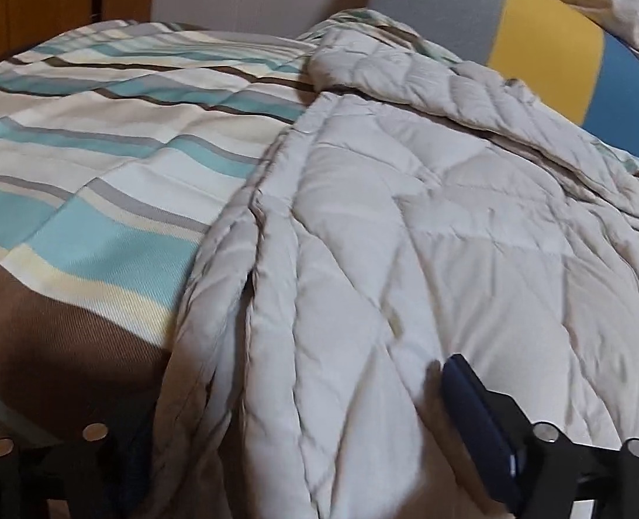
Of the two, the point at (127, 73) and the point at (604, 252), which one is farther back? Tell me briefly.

I think the point at (127, 73).

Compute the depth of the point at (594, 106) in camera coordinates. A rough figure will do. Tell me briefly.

Approximately 84 cm.

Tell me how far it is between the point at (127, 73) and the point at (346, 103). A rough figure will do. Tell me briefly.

Just about 26 cm.

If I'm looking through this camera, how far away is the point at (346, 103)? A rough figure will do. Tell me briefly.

It's roughly 26 cm from the lens.

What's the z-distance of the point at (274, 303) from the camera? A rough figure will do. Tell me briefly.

The camera is 11 cm from the point at (274, 303).

